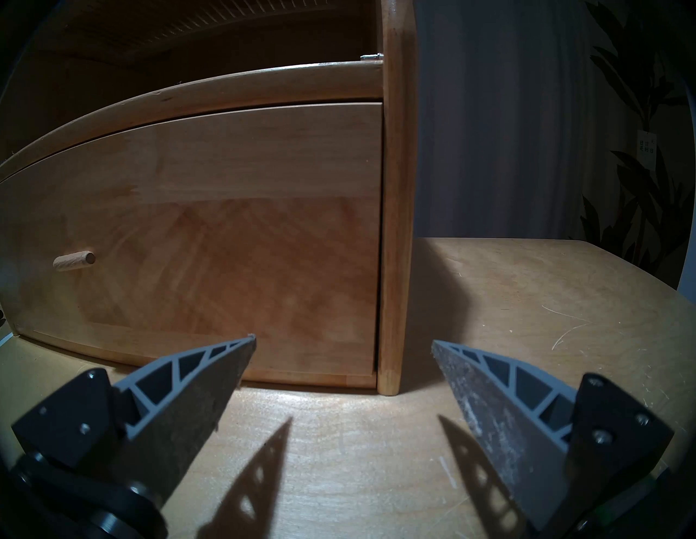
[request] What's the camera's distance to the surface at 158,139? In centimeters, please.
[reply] 10.6
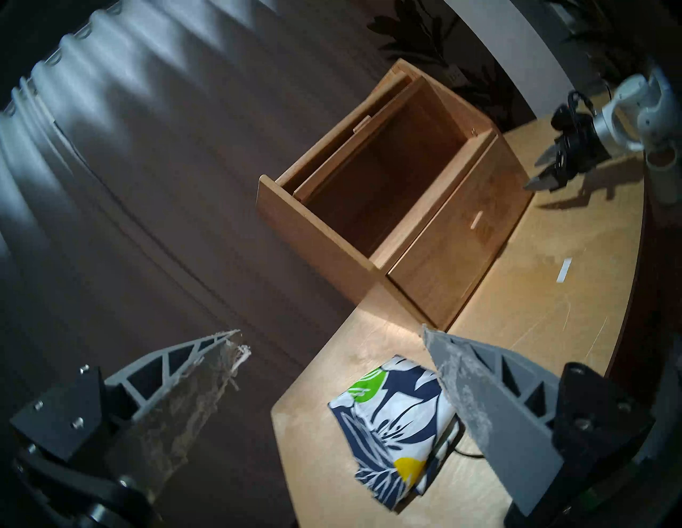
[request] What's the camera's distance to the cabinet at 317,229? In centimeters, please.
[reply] 39.2
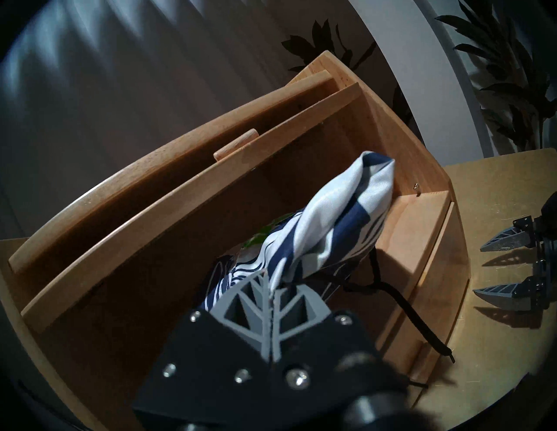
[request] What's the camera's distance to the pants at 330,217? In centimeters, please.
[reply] 11.2
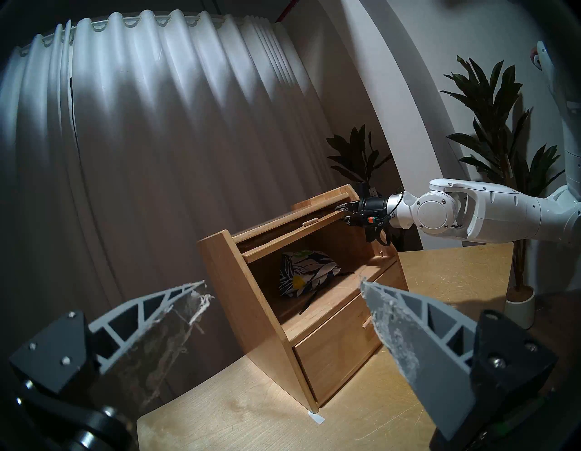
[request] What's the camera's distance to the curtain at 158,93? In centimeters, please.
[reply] 120.7
